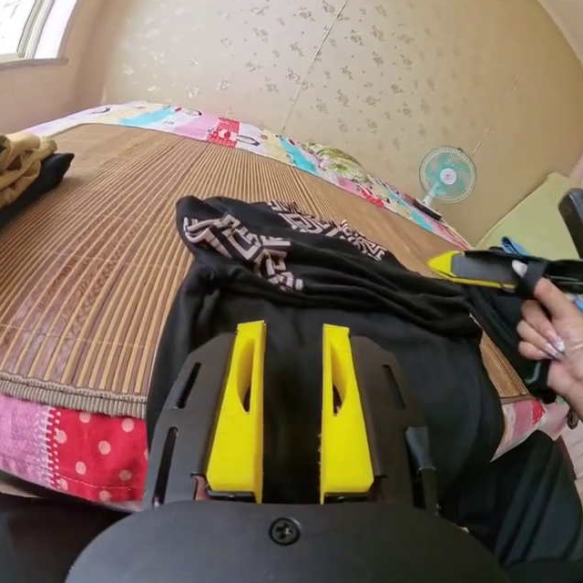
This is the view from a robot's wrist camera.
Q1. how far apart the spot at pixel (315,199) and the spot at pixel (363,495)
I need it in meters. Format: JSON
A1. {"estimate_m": 0.665}

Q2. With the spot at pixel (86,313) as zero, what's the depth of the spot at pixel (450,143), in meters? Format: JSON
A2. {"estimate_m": 1.338}

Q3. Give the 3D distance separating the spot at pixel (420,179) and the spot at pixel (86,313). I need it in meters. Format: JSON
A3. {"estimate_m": 1.881}

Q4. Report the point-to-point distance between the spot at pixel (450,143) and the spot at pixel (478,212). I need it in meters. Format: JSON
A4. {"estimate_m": 0.696}

